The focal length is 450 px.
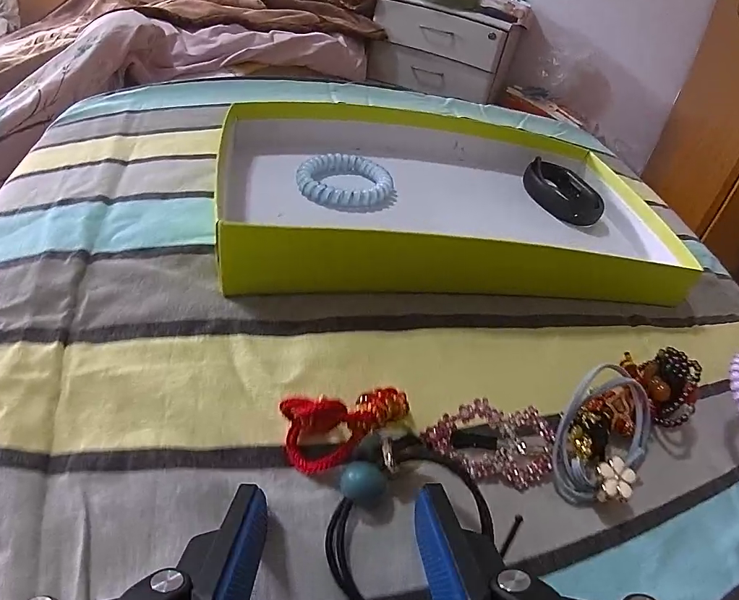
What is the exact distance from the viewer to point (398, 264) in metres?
0.179

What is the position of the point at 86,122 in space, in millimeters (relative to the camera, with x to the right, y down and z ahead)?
(-229, -161, 297)

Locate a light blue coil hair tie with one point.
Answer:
(345, 179)

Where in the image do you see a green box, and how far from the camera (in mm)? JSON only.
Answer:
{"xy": [422, 259], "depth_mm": 179}

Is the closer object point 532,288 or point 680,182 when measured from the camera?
point 532,288

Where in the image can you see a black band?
[562, 191]

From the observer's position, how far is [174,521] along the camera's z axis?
0.347 ft

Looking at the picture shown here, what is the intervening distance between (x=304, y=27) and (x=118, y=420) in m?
1.197

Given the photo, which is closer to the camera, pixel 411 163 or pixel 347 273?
pixel 347 273

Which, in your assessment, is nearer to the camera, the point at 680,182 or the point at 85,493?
the point at 85,493

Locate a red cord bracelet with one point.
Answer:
(319, 431)

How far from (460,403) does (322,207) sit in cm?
12.6

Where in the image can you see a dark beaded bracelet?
(675, 382)

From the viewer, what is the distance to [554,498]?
13.5 centimetres

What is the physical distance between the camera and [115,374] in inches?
5.32

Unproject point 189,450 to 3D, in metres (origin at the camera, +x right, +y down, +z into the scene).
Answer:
(-0.055, 0.045, 0.123)

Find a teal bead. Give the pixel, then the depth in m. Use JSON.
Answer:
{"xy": [363, 483], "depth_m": 0.119}

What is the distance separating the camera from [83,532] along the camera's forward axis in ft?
0.312

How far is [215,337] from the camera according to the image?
15.6 cm

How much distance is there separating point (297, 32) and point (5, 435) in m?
1.196

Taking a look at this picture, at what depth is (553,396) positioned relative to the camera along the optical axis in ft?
0.560

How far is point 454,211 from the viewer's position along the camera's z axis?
0.833ft

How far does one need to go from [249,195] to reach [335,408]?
14.7 centimetres
